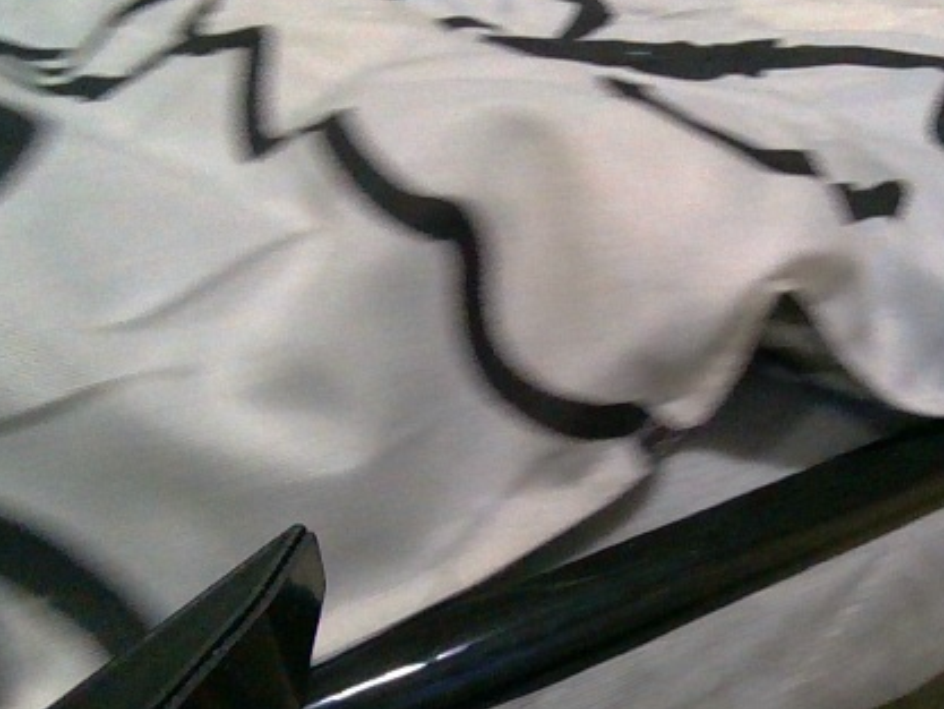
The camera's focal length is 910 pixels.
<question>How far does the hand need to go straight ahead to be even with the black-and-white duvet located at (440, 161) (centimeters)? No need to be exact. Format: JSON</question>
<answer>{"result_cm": 7}</answer>
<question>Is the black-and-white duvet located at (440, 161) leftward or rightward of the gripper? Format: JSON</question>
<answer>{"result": "left"}</answer>
